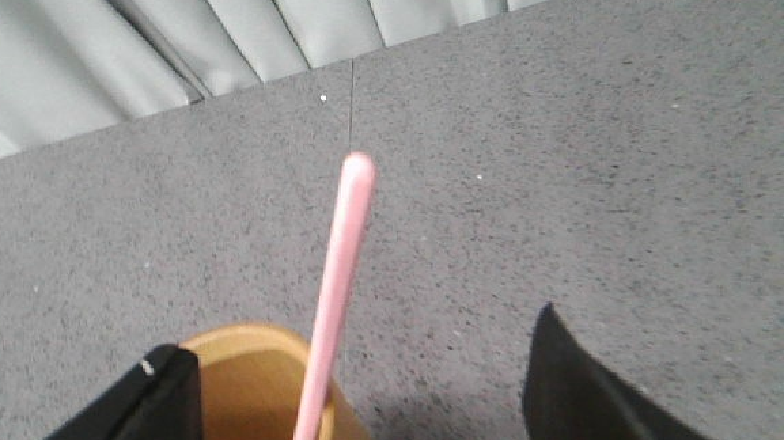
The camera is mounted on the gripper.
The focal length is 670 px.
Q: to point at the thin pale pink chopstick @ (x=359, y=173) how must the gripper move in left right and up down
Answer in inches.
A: left 0.0, up 1.0
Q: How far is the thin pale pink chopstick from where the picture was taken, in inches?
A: 5.9
